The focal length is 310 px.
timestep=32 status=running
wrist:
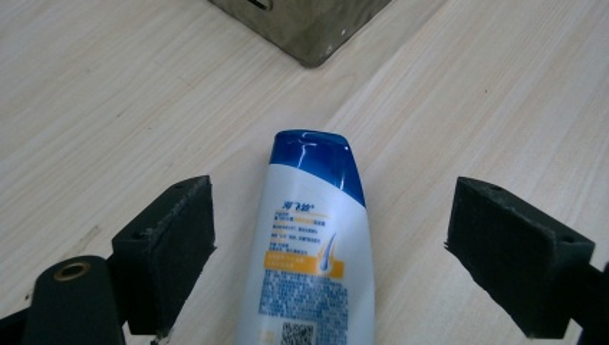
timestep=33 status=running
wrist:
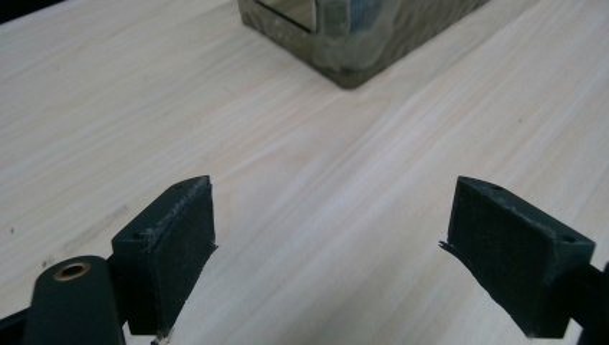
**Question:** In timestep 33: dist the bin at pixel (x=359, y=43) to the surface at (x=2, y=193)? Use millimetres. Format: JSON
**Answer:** {"estimate_mm": 253}

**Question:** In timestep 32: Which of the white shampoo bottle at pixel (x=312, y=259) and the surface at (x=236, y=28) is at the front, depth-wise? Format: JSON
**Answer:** {"estimate": "white shampoo bottle at pixel (x=312, y=259)"}

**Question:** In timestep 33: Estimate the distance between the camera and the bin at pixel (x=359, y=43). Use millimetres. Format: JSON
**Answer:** {"estimate_mm": 206}

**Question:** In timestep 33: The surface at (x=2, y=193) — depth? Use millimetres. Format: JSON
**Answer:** {"estimate_mm": 201}

